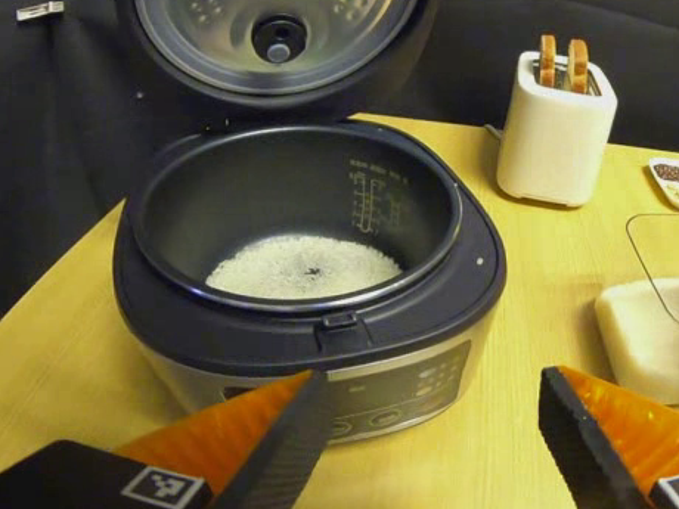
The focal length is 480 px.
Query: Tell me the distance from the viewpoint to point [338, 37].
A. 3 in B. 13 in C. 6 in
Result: B
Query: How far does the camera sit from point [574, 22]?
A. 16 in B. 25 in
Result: B
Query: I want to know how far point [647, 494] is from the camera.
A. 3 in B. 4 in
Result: A
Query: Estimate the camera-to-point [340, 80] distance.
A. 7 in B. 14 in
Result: B
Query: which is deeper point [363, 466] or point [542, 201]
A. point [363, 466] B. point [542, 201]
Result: B
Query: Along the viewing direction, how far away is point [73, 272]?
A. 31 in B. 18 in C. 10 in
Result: B
